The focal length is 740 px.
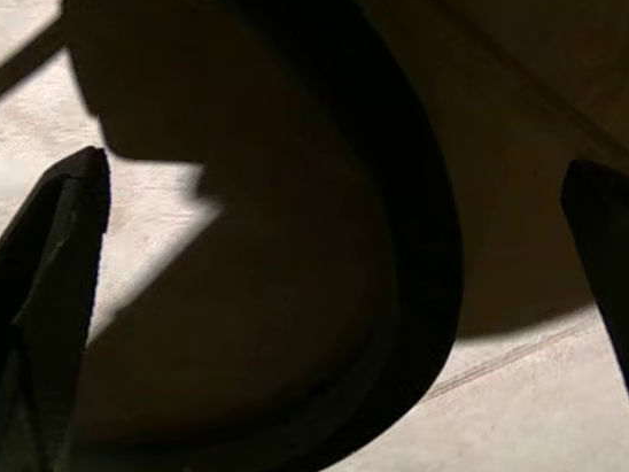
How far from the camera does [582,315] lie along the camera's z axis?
19.1 centimetres

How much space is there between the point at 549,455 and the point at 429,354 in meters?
0.10

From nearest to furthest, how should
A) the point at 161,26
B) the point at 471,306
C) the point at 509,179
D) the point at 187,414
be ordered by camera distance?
the point at 161,26
the point at 509,179
the point at 471,306
the point at 187,414

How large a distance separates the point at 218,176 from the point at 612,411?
14.6 centimetres

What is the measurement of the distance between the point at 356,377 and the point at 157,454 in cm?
8.8

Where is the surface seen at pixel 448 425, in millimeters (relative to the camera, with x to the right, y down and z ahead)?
(42, 60, 242)

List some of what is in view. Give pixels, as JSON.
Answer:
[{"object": "thin dark hoop", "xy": [374, 171]}]

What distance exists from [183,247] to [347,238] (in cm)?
3.9

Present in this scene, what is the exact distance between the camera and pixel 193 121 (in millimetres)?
146

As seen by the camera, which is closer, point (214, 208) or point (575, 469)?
point (214, 208)

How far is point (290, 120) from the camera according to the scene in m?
0.14

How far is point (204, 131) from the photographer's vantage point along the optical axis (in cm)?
14.8

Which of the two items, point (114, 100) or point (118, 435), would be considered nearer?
point (114, 100)

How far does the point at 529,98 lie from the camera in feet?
0.45

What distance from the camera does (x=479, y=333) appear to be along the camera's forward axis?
0.20 meters

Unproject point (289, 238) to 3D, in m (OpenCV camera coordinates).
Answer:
(-0.006, 0.000, 0.173)

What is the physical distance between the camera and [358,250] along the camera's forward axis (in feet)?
0.57

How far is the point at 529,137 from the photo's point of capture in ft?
0.48
